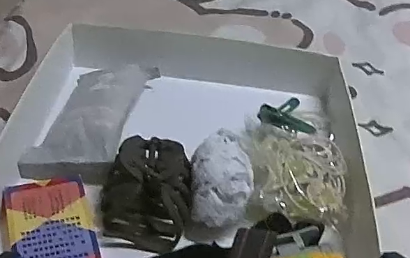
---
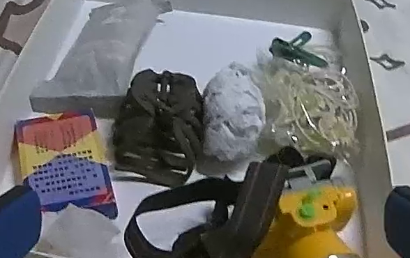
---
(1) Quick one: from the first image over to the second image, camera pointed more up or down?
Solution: down
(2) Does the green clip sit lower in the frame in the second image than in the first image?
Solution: no
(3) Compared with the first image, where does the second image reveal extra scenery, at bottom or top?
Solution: bottom
